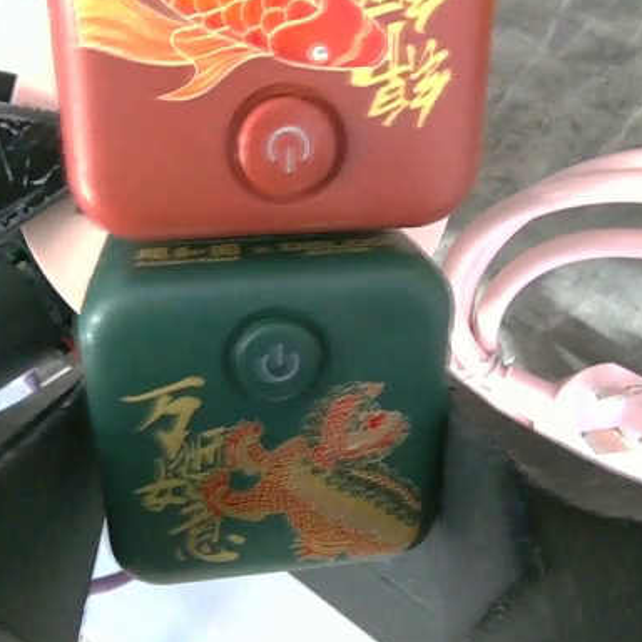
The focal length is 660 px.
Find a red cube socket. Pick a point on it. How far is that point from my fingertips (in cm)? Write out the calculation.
Where the fingertips would meet: at (263, 366), depth ≈ 14.9 cm
Red cube socket: at (271, 52), depth ≈ 8.3 cm
Ahead = object depth − fingertip depth = 8.3 − 14.9 = -6.6 cm
Right of the fingertips ≈ 0.3 cm
Down from the fingertips ≈ -4.8 cm
Total distance = √(ahead² + right² + down²) = √((-6.6)² + 0.3² + (-4.8)²) = 8.2 cm
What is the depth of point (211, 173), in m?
0.09
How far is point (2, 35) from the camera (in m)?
0.29
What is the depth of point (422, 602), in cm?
10.4
